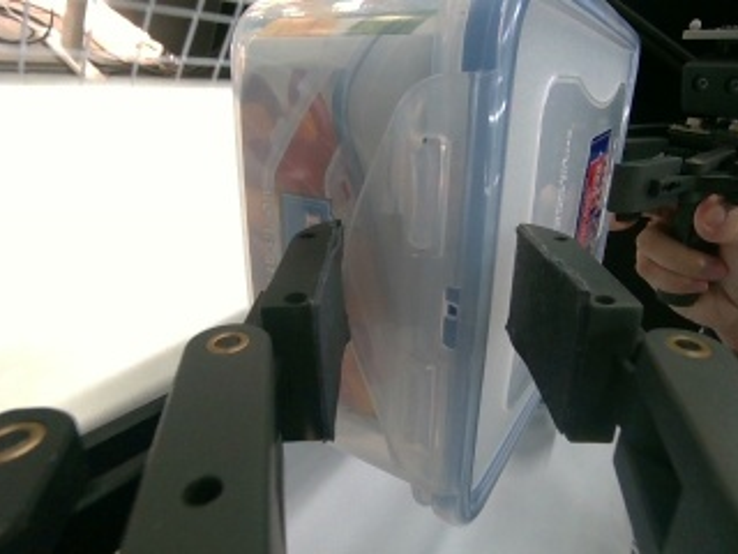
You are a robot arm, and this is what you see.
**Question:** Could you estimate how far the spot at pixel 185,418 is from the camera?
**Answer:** roughly 63 mm

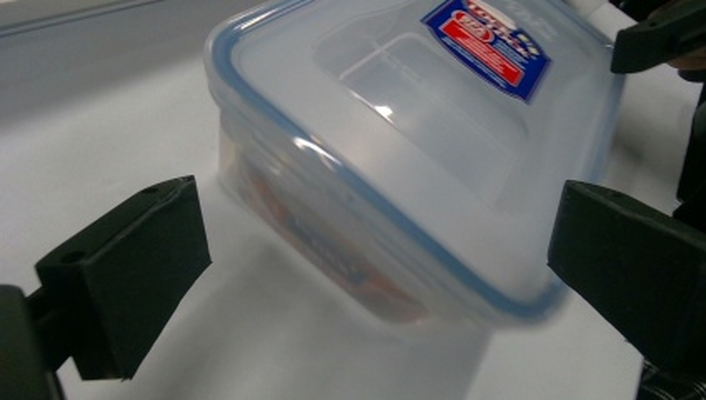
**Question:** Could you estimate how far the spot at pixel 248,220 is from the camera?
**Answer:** roughly 148 mm

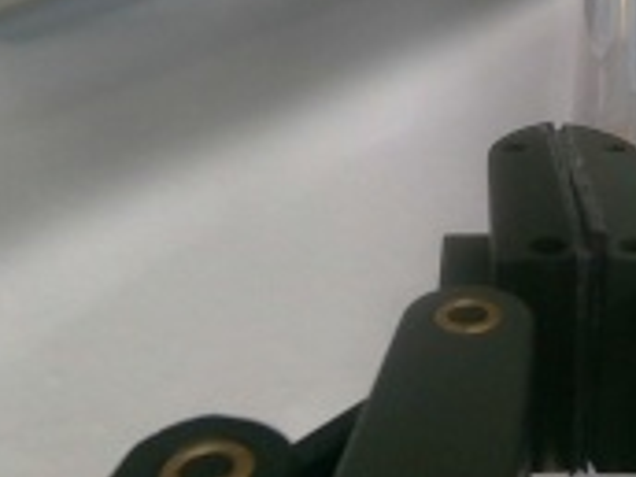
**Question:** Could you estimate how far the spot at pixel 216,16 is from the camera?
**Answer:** roughly 169 mm

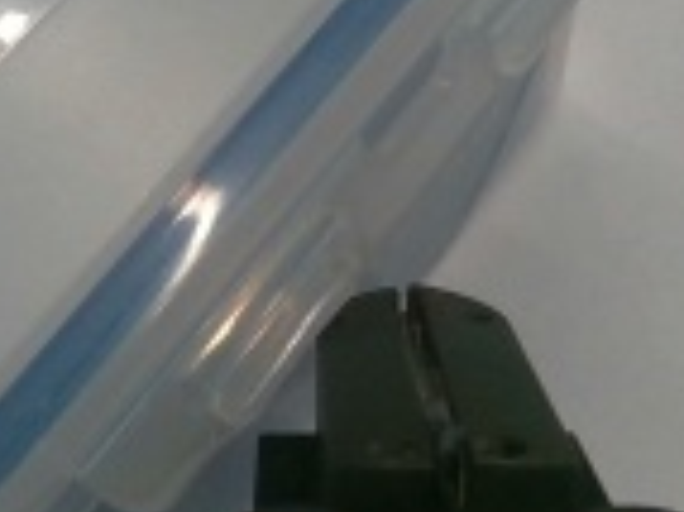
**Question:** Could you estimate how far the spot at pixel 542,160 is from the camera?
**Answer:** roughly 163 mm

